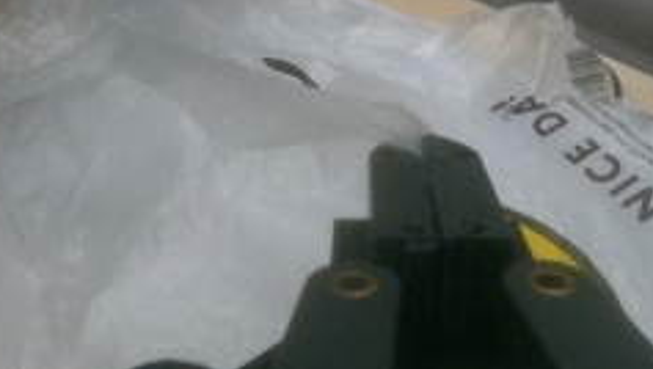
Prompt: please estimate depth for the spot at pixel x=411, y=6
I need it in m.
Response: approx. 0.47 m

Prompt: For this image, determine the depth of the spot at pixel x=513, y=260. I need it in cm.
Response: approx. 8 cm

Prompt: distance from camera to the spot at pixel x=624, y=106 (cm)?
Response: approx. 29 cm

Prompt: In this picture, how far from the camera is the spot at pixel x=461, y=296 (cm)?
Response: approx. 8 cm

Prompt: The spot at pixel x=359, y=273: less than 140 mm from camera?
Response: yes

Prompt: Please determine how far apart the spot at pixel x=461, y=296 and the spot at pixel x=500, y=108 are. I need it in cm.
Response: approx. 25 cm

